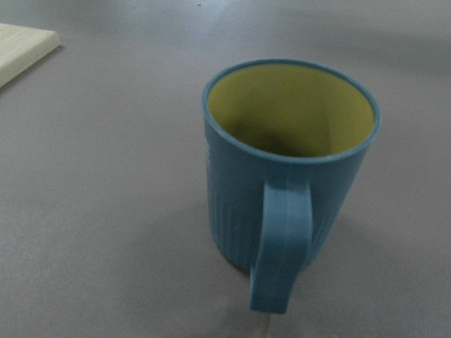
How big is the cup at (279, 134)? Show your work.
Physical size ≈ 11.9 cm
Opposite edges: (222, 253), (314, 63)
Size in the image = √((314 - 222)² + (253 - 63)²) = 211 px
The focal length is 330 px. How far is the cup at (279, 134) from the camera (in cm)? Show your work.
Distance from the camera = focal length · physical size / size in the image = 330 · 11.9 / 211 = 18.6 cm
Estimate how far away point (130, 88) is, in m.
0.33
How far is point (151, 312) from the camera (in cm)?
17.7
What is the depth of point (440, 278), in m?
0.20
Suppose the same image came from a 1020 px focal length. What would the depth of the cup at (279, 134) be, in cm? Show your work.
Distance from the camera = focal length · physical size / size in the image = 1020 · 11.9 / 211 = 57.5 cm
